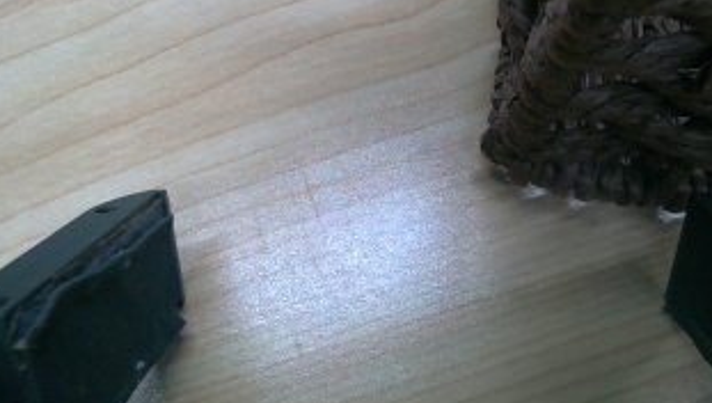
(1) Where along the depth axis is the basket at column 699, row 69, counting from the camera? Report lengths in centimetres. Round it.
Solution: 6
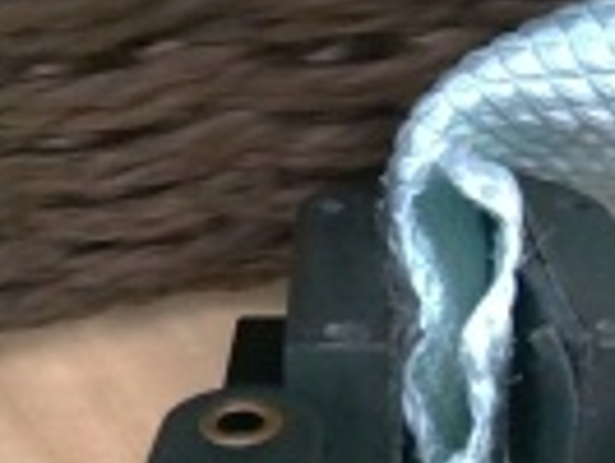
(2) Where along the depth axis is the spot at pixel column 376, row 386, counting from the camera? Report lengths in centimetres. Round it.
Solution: 7
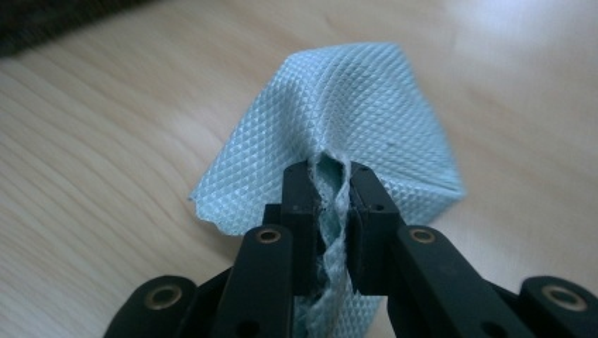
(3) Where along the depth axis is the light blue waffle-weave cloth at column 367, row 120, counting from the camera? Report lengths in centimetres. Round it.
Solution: 13
